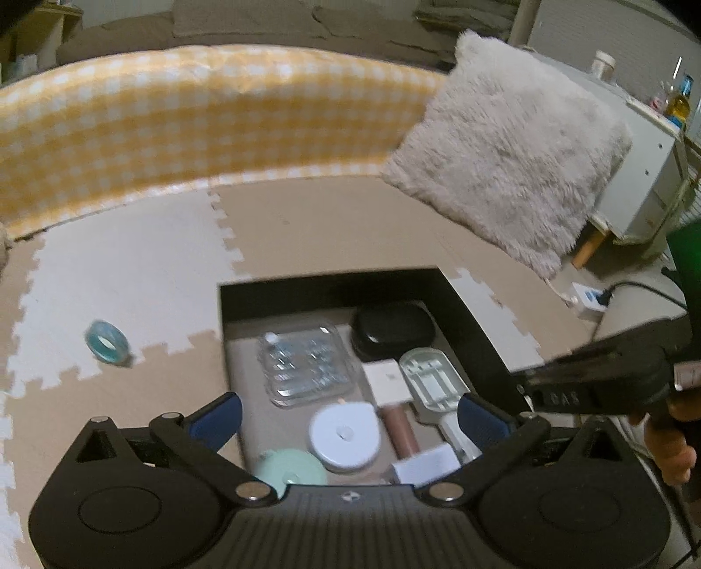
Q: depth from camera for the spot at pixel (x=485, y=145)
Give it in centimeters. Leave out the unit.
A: 43.1
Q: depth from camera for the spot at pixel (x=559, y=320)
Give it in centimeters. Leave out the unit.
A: 40.9
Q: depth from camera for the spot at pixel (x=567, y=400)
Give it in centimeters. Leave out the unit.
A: 14.0
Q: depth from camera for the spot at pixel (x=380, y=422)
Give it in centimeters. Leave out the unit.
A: 25.4
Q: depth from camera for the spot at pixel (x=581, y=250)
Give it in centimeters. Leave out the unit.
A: 54.8
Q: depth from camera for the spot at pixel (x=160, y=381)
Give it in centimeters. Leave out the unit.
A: 23.7
